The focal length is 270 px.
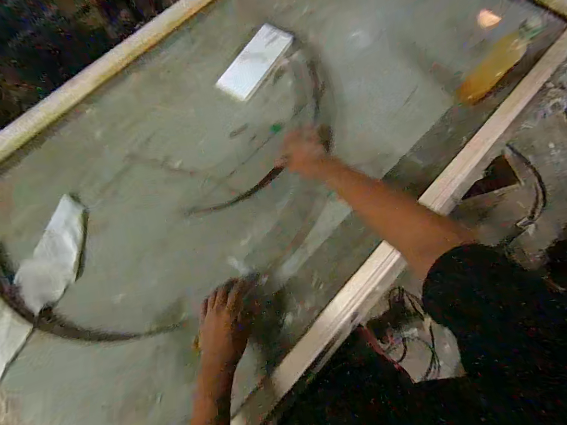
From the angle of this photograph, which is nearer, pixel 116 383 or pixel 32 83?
pixel 116 383

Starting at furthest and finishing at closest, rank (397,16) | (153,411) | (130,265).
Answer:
1. (397,16)
2. (130,265)
3. (153,411)

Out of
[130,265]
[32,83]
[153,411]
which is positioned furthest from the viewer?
[32,83]

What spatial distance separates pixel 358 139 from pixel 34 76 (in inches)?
32.58

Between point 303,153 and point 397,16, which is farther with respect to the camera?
point 397,16

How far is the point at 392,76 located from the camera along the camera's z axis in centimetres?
73.7

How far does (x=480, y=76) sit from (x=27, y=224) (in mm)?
1182

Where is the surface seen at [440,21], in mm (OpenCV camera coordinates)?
(438, -530, 755)

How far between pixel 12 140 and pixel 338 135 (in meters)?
0.817

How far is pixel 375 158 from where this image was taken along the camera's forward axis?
663 mm

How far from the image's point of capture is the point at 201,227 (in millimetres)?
645

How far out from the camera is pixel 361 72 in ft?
2.481

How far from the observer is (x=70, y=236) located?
619 millimetres

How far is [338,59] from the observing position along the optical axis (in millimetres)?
737

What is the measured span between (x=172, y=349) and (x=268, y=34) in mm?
807

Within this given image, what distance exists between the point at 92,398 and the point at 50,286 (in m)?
0.250

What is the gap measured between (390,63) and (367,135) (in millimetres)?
252

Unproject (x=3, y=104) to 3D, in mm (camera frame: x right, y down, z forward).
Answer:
(-688, -265, 669)

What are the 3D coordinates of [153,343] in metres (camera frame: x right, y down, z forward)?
(-0.266, 0.270, 0.559)

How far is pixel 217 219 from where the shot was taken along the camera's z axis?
25.53 inches

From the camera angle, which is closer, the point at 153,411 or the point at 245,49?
the point at 153,411

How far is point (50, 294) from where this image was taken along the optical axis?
584mm

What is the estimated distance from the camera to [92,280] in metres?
0.600
